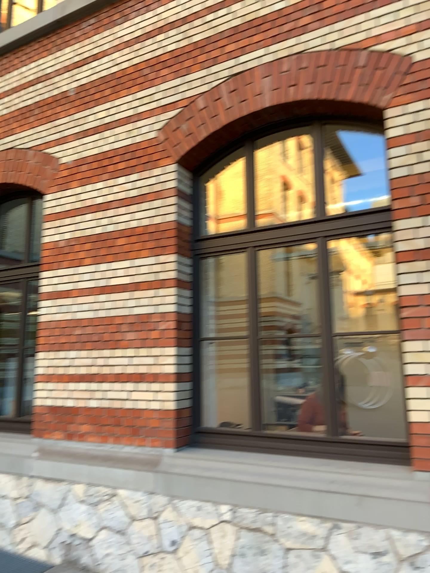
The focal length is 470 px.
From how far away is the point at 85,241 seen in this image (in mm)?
4441

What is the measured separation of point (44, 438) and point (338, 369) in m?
2.71

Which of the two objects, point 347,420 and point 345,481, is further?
point 347,420

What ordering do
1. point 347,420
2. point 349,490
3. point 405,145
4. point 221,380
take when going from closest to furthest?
point 349,490 → point 405,145 → point 347,420 → point 221,380

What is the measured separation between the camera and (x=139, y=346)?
3967mm

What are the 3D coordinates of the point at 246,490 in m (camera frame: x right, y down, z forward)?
(0.22, 1.43, 3.23)

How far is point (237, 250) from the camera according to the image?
4027mm

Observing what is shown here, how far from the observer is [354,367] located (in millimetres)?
4047

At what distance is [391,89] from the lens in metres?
3.23

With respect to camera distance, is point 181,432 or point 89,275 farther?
point 89,275

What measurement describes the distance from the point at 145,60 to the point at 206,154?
3.82 feet

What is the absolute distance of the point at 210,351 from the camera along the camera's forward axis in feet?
14.3

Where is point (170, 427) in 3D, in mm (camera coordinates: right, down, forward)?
(-344, 1155, 3721)

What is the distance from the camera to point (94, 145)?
4.58 m

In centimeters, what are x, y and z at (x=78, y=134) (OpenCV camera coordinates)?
(-134, -145, 470)

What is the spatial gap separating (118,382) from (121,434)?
0.42 meters

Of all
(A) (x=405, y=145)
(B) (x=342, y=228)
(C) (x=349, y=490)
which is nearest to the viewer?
(C) (x=349, y=490)

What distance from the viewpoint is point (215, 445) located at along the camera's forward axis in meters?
3.63

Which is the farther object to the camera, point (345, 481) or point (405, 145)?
point (405, 145)

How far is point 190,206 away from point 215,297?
0.93 meters

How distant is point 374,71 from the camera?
3.30 metres

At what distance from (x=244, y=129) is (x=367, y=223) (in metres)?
1.31

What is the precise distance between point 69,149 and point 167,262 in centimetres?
173
